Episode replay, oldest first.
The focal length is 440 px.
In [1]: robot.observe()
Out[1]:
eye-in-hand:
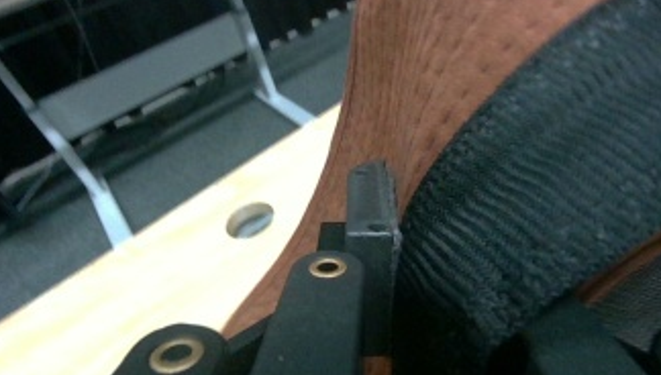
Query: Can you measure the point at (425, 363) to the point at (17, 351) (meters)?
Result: 0.44
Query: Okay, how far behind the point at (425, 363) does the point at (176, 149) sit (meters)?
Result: 1.74
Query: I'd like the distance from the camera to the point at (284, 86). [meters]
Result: 1.99
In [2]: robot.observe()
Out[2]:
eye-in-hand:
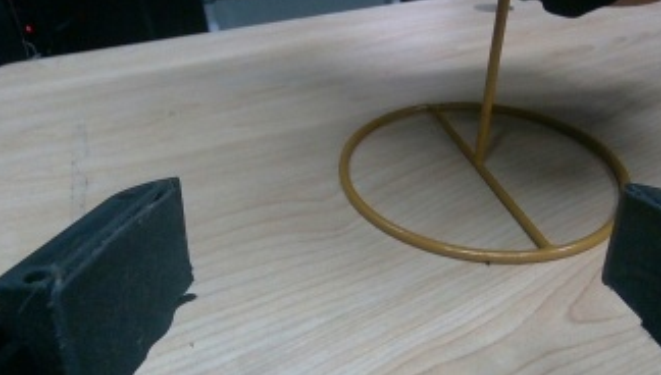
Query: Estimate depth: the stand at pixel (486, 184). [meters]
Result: 0.24
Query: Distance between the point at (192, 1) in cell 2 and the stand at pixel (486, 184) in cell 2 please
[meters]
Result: 1.63
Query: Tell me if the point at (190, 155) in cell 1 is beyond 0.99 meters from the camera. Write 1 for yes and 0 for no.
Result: 1
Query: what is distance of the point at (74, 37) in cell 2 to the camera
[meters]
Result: 1.72
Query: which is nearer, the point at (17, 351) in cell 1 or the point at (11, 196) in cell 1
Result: point at (17, 351) in cell 1
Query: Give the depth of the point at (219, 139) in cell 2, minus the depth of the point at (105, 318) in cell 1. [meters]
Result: -0.09
